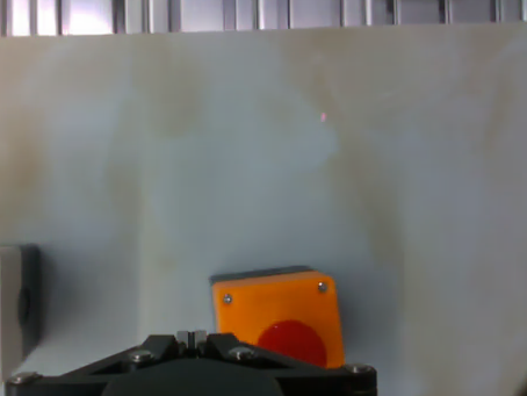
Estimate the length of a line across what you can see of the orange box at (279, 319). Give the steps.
Real size ≈ 7.4 cm
Edge pixels: (216, 325), (339, 315)
Apparent size = √((339 - 216)² + (325 - 315)²) = 123 px
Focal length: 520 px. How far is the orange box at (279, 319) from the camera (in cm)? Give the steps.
Distance = focal length · real size / apparent size = 520 · 7.4 / 123 = 31.3 cm
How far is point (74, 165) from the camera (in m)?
0.371
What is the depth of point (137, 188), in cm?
37.3
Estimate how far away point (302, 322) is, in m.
0.309
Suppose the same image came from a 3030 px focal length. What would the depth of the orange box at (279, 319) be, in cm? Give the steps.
Distance = focal length · real size / apparent size = 3030 · 7.4 / 123 = 182.3 cm
